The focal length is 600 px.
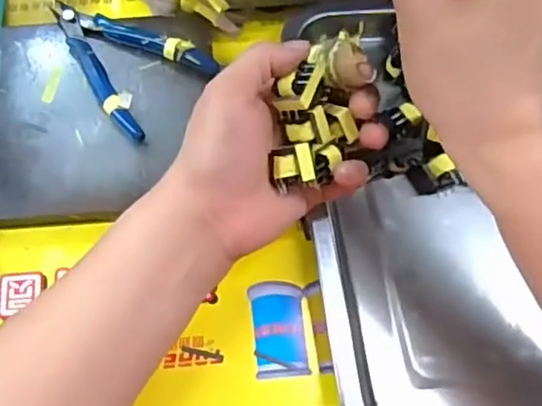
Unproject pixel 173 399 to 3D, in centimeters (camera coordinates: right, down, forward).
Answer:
(-5.3, 10.4, 31.8)

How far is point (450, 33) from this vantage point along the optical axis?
0.272 metres

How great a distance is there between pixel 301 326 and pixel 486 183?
0.129 meters

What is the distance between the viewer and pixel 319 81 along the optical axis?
0.309 m

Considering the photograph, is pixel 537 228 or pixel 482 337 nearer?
pixel 537 228

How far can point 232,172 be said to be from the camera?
11.35 inches

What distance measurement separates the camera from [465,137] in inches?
10.94

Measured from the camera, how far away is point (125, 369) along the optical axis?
27.6 cm

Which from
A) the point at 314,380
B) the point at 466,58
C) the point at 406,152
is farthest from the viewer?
the point at 406,152

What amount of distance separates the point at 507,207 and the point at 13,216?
262 mm

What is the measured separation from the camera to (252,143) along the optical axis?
0.299 metres

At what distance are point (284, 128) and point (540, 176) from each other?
4.74 inches

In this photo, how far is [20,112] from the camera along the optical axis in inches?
14.19

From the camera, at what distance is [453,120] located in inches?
10.93

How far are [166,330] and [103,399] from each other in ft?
0.140

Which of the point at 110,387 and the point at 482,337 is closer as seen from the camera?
the point at 110,387

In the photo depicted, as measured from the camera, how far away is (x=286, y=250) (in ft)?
1.197

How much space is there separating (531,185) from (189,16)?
9.60 inches

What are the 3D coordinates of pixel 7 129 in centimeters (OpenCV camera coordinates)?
(-16.8, -4.6, 35.6)

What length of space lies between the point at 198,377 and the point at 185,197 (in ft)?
0.354

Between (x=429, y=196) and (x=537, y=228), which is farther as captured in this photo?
(x=429, y=196)

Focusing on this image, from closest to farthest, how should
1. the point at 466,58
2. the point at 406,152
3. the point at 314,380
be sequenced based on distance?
1. the point at 466,58
2. the point at 314,380
3. the point at 406,152

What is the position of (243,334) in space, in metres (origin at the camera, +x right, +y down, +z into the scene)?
(-0.017, 0.074, 0.344)
